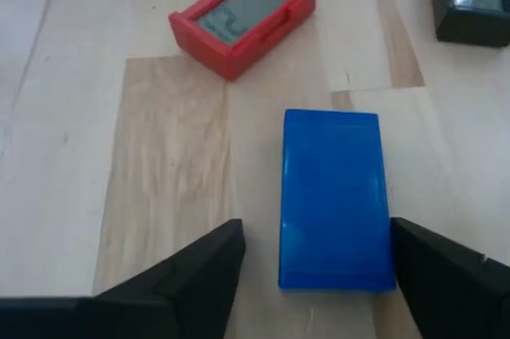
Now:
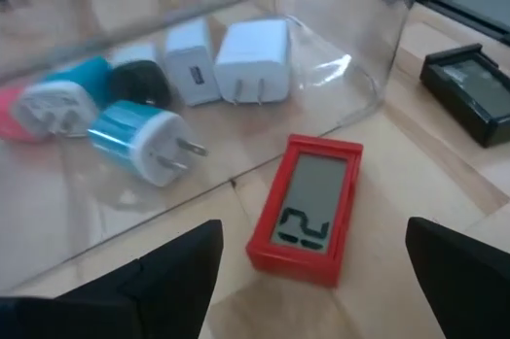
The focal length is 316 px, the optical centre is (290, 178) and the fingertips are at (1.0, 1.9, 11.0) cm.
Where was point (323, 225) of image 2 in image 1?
[243, 28]
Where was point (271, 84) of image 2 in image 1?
out of view
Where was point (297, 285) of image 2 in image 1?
[205, 70]
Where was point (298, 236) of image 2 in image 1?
[219, 28]
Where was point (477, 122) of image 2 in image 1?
[443, 6]
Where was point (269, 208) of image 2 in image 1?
out of view
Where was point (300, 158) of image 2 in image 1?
out of view
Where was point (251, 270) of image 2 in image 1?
[177, 47]
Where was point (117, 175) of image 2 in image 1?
out of view
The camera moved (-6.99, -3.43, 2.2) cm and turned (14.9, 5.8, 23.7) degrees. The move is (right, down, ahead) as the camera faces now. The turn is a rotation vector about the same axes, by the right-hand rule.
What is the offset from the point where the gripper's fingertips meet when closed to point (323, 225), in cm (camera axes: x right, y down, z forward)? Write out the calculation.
Same point in image 1: (243, 28)
Lens distortion: small
Without the rotation = (243, 28) rotated by (-14.9, -5.8, -23.7) degrees = (177, 150)
Disparity in x = 177 - 323 = -146 px
Pixels from centre = 177 - 290 = -113 px
Depth = (focal length × move right - pixels from centre × move ahead) / disparity = (316 × (-6.99) - (-113) × 2.2) / (-146) = (-2208.84 - (-248.6)) / (-146) = -1960.24 / (-146) = 13.4 cm
Right of the camera = (x - centre x) × depth / focal length = (323 - 290) × 13.4 / 316 = 1.4 cm
Down from the camera = (y - centre y) × depth / focal length = (225 - 178) × 13.4 / 316 = 2.0 cm
Offset = (right, down, depth) - fingertips = (1.4, 2.0, 13.4) - (1.0, 1.9, 11.0) = (0.4, 0.1, 2.4) cm
Between the fingers? no
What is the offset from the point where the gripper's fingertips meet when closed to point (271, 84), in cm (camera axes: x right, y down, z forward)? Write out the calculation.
Same point in image 1: out of view, so can't triangulate
Estimated depth ≈ 20.3 cm
Right of the camera = (x - centre x) × depth / focal length = (271 - 290) × 20.3 / 316 = -1.2 cm
Down from the camera = (y - centre y) × depth / focal length = (84 - 178) × 20.3 / 316 = -6.0 cm
Offset = (right, down, depth) - fingertips = (-1.2, -6.0, 20.3) - (1.0, 1.9, 11.0) = (-2.2, -7.9, 9.3) cm
Between the fingers? no
